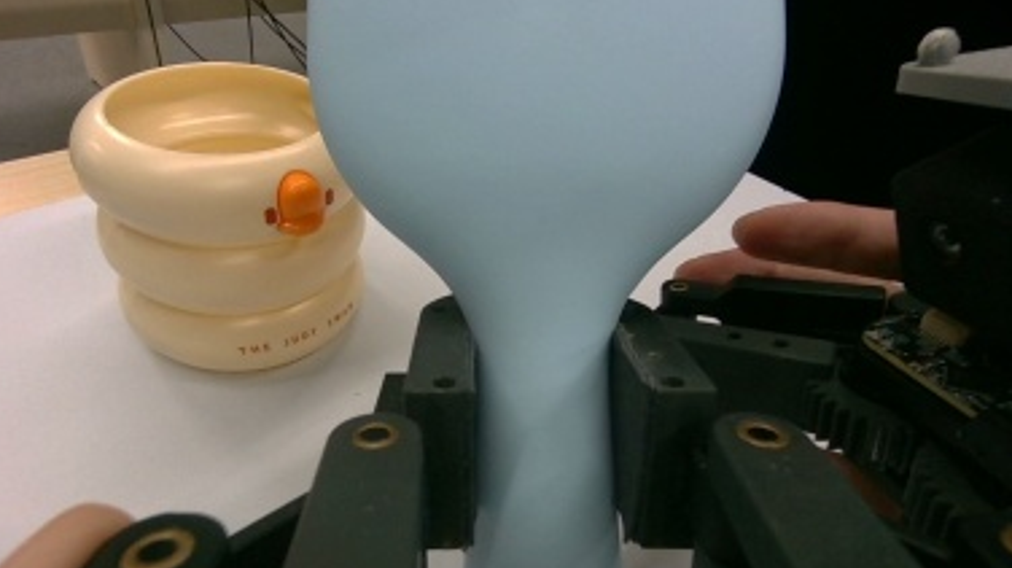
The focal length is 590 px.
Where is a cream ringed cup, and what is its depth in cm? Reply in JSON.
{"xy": [216, 232], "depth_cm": 19.4}
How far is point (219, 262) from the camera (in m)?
0.205
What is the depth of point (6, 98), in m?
1.757
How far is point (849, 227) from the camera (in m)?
0.165
